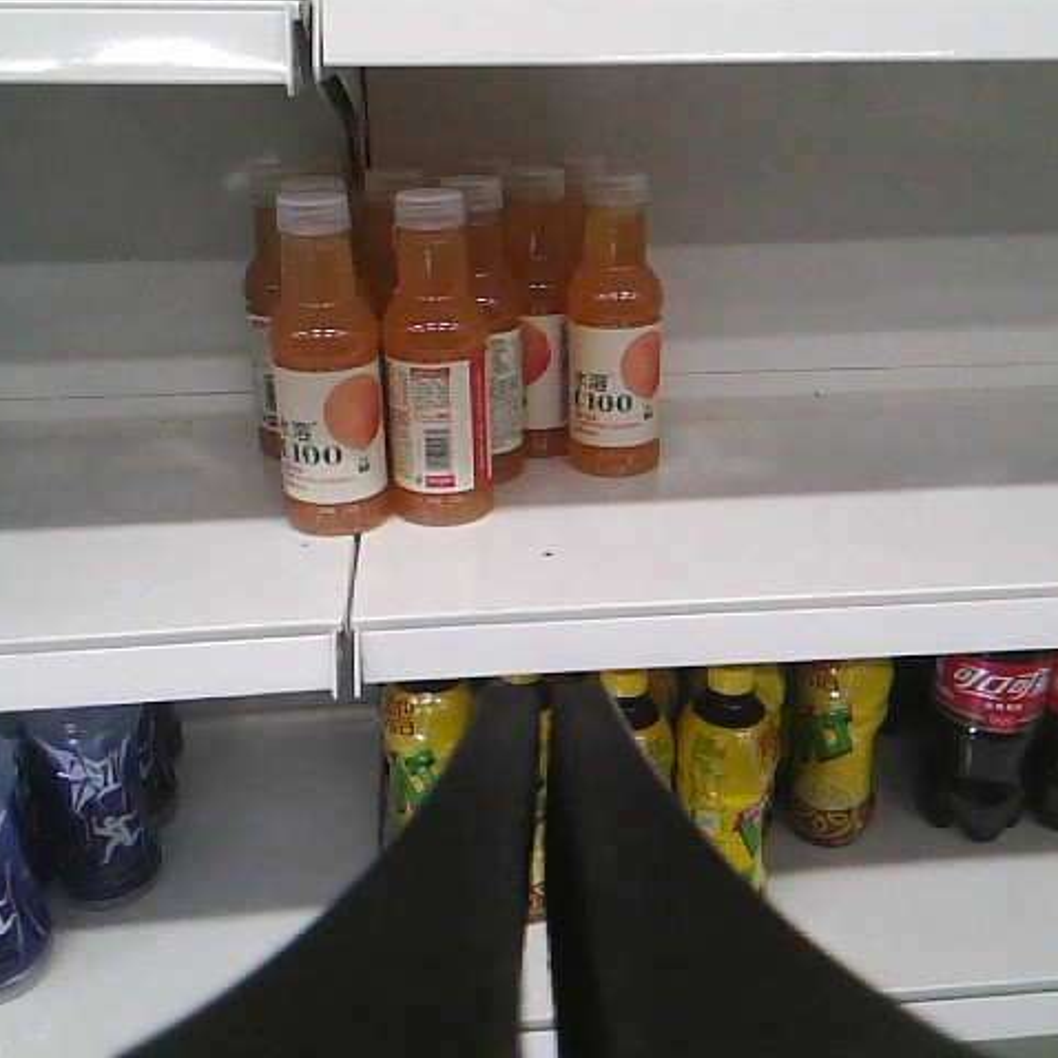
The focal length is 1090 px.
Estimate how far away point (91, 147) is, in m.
0.78
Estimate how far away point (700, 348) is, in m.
0.88
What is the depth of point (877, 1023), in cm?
6.1
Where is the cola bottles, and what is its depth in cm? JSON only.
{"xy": [992, 738], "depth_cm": 80.0}
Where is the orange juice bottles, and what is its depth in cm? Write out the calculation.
Position in the image: (437, 361)
Endpoints: (426, 186), (443, 524)
Apparent span = sqrt((443 - 426)**2 + (524 - 186)**2) = 338 px
Physical span ~ 19.9 cm
Depth = focal length * physical span / apparent span = 1090 * 19.9 / 338 = 64.2 cm
